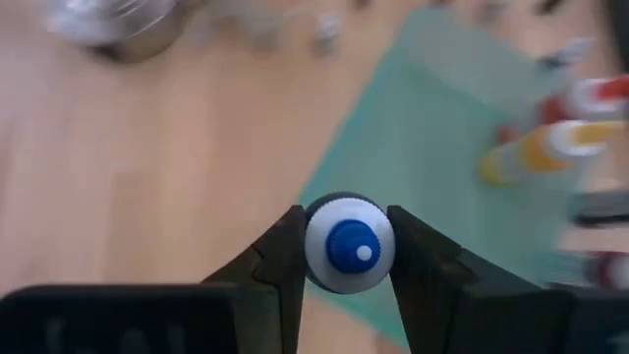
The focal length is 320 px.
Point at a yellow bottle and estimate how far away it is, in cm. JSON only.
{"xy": [562, 143], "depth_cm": 22.7}
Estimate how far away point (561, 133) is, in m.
0.231
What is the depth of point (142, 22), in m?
0.304
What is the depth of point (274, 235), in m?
0.083
